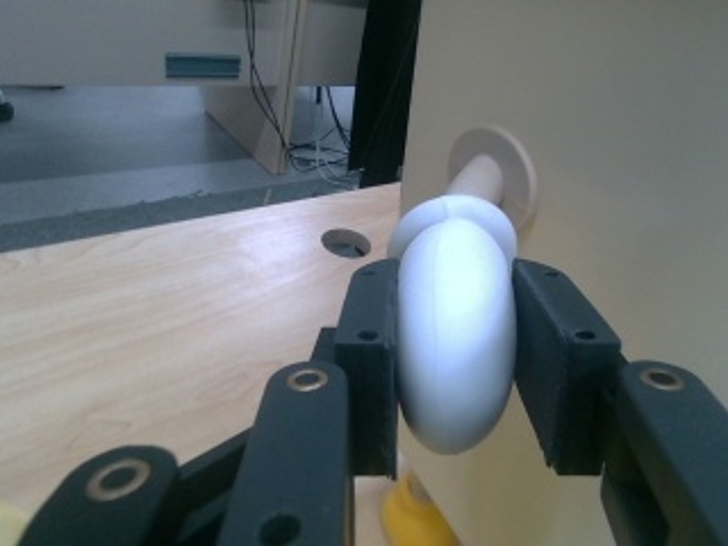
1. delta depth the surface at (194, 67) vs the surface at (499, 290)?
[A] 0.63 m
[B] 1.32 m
B
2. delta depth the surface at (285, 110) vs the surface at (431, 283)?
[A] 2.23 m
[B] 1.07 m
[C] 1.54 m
C
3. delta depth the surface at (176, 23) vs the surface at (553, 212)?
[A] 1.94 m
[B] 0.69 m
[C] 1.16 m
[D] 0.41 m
C
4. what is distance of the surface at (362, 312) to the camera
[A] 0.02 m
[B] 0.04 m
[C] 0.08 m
C
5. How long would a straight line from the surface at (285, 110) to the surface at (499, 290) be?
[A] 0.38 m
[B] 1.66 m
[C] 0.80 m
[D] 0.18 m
B
